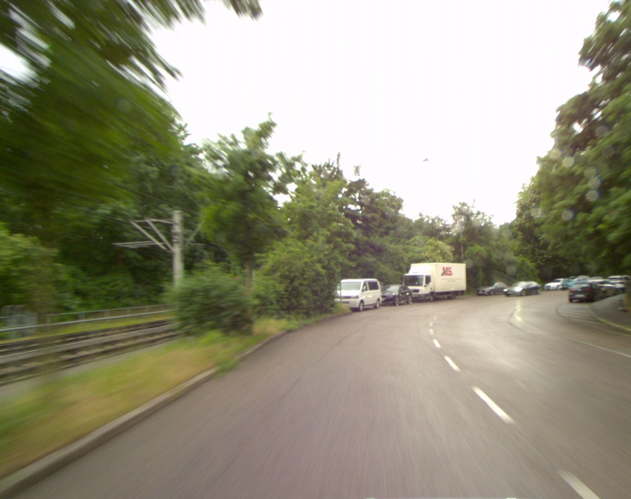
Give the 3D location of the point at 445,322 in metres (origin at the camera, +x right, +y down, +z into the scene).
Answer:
(5.63, 3.15, 17.21)

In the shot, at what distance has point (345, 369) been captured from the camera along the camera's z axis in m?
8.29

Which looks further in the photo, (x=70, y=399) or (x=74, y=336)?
(x=74, y=336)

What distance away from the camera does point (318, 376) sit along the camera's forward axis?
25.5 feet

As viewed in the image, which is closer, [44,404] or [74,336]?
[44,404]

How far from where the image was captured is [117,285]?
30385 millimetres

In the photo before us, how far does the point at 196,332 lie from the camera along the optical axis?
374 inches

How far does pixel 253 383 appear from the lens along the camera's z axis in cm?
751

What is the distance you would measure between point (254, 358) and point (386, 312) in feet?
48.4

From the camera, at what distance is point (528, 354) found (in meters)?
9.09

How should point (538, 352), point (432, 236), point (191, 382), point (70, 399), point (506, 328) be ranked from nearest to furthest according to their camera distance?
point (70, 399)
point (191, 382)
point (538, 352)
point (506, 328)
point (432, 236)

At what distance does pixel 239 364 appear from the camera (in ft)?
28.9

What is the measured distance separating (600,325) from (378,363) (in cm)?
1176

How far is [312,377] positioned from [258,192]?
638 centimetres

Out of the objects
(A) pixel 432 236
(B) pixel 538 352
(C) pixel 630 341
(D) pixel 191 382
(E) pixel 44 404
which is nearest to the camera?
(E) pixel 44 404

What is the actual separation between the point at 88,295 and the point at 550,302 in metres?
31.0

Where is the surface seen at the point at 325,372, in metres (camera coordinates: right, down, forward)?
(0.23, 2.48, 8.26)

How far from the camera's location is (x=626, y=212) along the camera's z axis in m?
12.6

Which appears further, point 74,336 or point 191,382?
point 74,336

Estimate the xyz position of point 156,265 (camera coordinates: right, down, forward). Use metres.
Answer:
(-12.44, 1.44, 35.40)

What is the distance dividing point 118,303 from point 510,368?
2862cm

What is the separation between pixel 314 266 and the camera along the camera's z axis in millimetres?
18434

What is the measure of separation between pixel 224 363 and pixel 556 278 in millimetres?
61986
